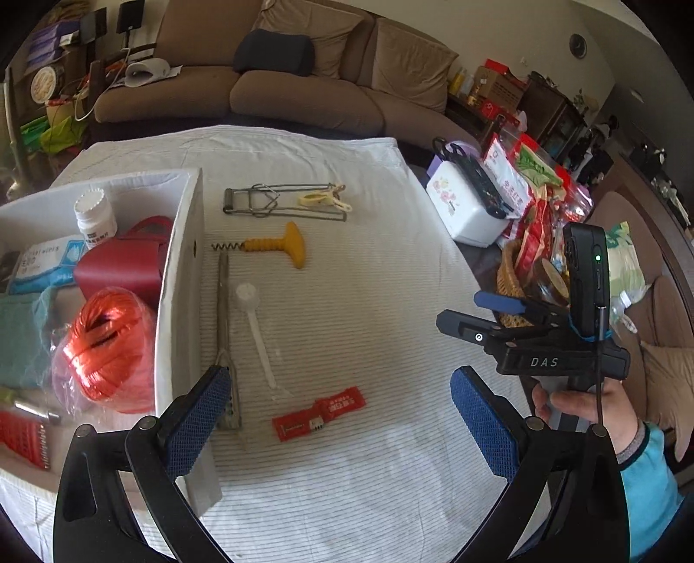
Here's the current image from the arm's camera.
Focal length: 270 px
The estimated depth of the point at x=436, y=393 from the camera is 0.291 m.
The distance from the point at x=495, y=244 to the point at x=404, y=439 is 0.508 m.
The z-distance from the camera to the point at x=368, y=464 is 0.223 m.
